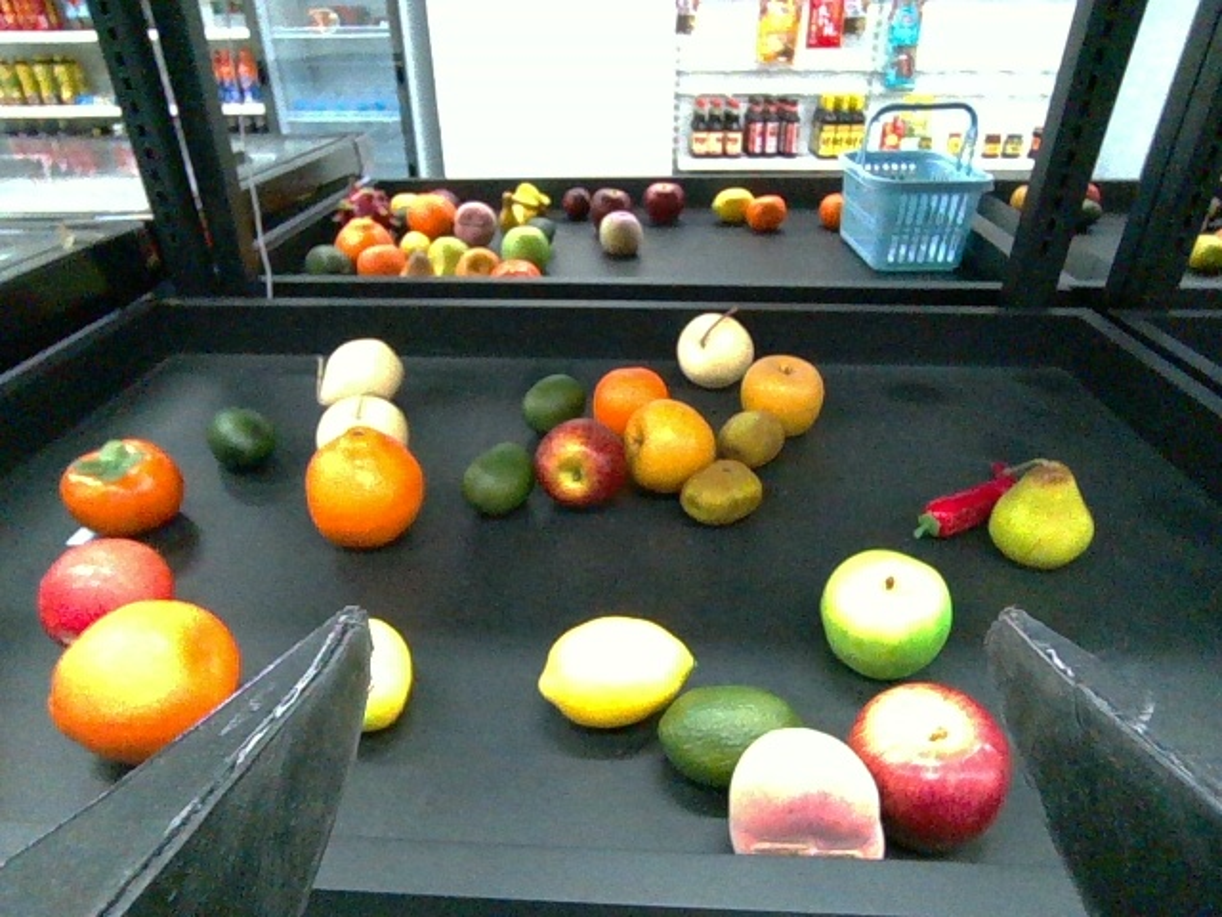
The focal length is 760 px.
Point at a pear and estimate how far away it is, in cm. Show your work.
Location: (1039, 518)
Edge pixels: (1008, 557), (1078, 487)
Size in pixels = sqrt((1078 - 1008)^2 + (557 - 487)^2) = 99 px
True size ≈ 8.1 cm
Distance from the camera = focal length * true size / size in pixels = 760 * 8.1 / 99 = 62.2 cm
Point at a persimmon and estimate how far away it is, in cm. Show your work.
Location: (123, 482)
Edge pixels: (100, 447), (145, 531)
Size in pixels = sqrt((145 - 100)^2 + (531 - 447)^2) = 95 px
True size ≈ 8.5 cm
Distance from the camera = focal length * true size / size in pixels = 760 * 8.5 / 95 = 68.0 cm
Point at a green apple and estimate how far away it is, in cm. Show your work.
Location: (886, 612)
Edge pixels: (820, 614), (951, 614)
Size in pixels = 951 - 820 = 131 px
True size ≈ 8.7 cm
Distance from the camera = focal length * true size / size in pixels = 760 * 8.7 / 131 = 50.5 cm
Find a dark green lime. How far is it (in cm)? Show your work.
Location: (724, 732)
Edge pixels: (672, 767), (763, 690)
Size in pixels = sqrt((763 - 672)^2 + (767 - 690)^2) = 119 px
True size ≈ 7.1 cm
Distance from the camera = focal length * true size / size in pixels = 760 * 7.1 / 119 = 45.3 cm
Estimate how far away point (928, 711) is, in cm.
41.4
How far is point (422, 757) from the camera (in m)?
0.485
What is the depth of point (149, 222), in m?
1.167
